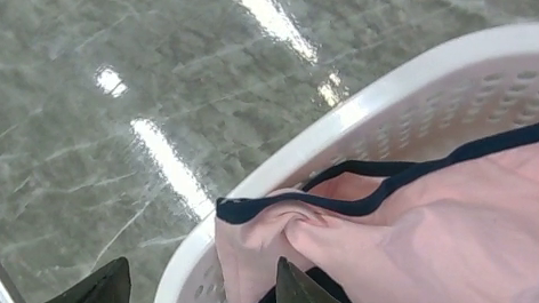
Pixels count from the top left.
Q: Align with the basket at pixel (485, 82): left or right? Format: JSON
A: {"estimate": "right"}
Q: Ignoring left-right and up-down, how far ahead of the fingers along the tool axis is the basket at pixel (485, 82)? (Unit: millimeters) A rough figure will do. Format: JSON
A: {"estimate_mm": 79}
